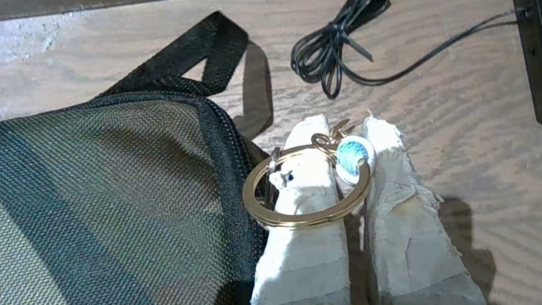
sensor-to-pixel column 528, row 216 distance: 275 mm
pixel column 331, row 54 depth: 324 mm
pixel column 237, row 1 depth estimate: 362 mm
